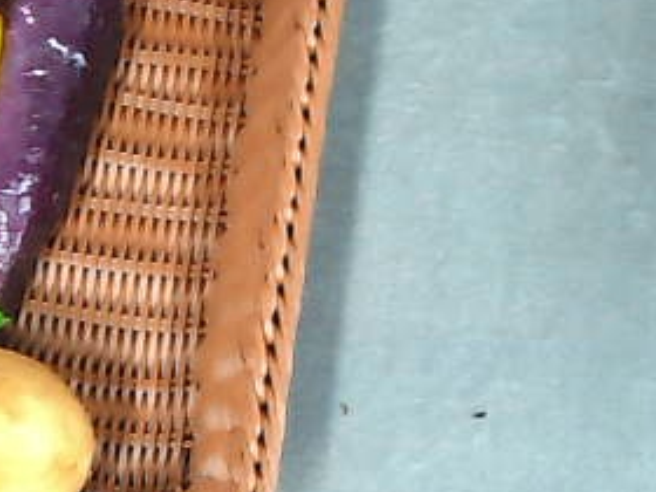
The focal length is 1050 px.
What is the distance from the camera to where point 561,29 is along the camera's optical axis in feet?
1.518

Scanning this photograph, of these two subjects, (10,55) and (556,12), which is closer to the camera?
(10,55)

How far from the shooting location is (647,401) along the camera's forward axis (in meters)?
0.425

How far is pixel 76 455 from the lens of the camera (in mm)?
352

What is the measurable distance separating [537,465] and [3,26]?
0.868 ft

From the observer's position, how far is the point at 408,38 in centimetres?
45.8

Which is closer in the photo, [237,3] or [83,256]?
[83,256]

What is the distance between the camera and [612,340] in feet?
1.413

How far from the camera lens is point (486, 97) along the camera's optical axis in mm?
453

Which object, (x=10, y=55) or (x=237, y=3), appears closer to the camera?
(x=10, y=55)

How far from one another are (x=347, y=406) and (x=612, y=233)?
129 mm

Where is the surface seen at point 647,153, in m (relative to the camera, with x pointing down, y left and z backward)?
(-0.037, -0.130, -0.451)

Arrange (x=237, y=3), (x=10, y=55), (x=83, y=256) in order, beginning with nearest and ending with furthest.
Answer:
1. (x=10, y=55)
2. (x=83, y=256)
3. (x=237, y=3)

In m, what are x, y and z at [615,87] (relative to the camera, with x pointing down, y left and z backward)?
(-0.064, -0.118, -0.457)

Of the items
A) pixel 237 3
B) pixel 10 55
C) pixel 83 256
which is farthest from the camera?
pixel 237 3

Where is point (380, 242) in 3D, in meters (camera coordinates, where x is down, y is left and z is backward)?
(-0.001, -0.021, -0.435)

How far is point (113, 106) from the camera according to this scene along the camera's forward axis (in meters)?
0.430

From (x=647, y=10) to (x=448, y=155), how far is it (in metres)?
0.104

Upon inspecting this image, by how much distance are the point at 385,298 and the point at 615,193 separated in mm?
103

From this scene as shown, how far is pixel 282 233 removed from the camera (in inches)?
14.45

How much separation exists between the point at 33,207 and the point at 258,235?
0.083 meters

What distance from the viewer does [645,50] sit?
46.2 cm

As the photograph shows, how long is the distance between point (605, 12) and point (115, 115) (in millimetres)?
208
